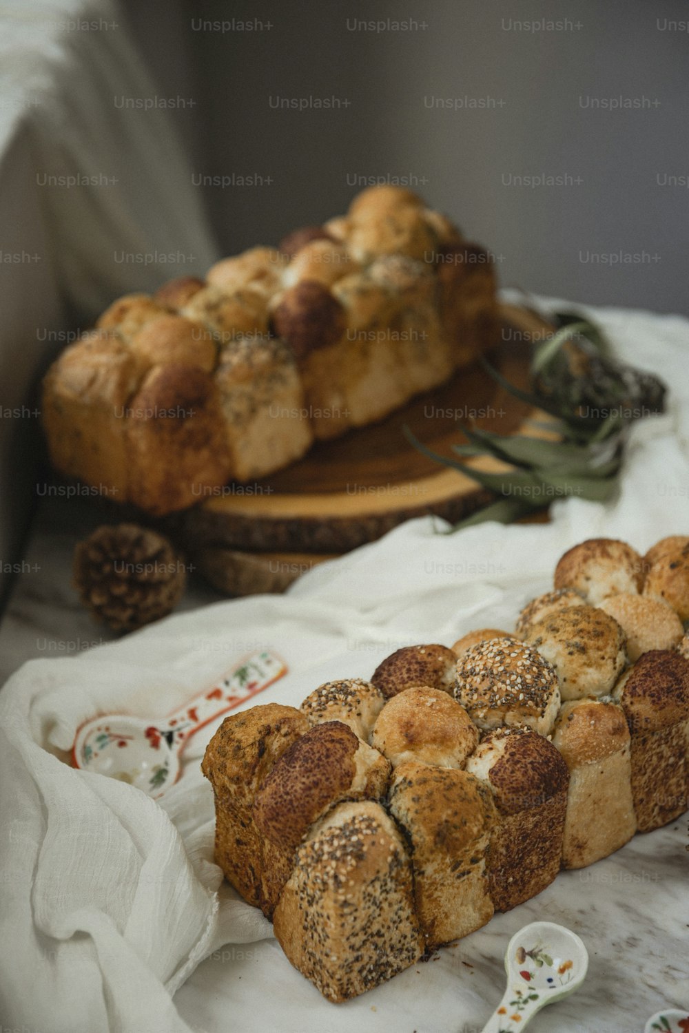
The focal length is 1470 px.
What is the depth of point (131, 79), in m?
1.04
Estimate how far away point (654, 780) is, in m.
0.63
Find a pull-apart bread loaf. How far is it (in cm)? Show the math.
Location: (269, 353)
Opposite edges: (52, 450), (488, 257)
Size in the image = √((488 − 52)² + (450 − 257)²) = 477 px
Actual size ≈ 28.9 cm
Depth = focal length × actual size / size in the image = 1470 × 28.9 / 477 = 89.1 cm
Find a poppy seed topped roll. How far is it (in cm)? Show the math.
Location: (507, 686)
Opposite edges: (457, 662), (558, 708)
Size in the image = √((558 − 457)² + (708 − 662)²) = 111 px
Actual size ≈ 4.6 cm
Depth = focal length × actual size / size in the image = 1470 × 4.6 / 111 = 60.9 cm
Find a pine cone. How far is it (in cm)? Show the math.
Location: (128, 576)
Opposite edges: (74, 553), (180, 598)
Size in the image = √((180 − 74)² + (598 − 553)²) = 115 px
Actual size ≈ 6.4 cm
Depth = focal length × actual size / size in the image = 1470 × 6.4 / 115 = 81.8 cm
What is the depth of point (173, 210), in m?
1.10
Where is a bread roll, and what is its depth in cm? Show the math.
Location: (349, 903)
Opposite edges: (343, 1000), (357, 804)
Size in the image = √((357 − 343)² + (1000 − 804)²) = 196 px
Actual size ≈ 7.4 cm
Depth = focal length × actual size / size in the image = 1470 × 7.4 / 196 = 55.5 cm
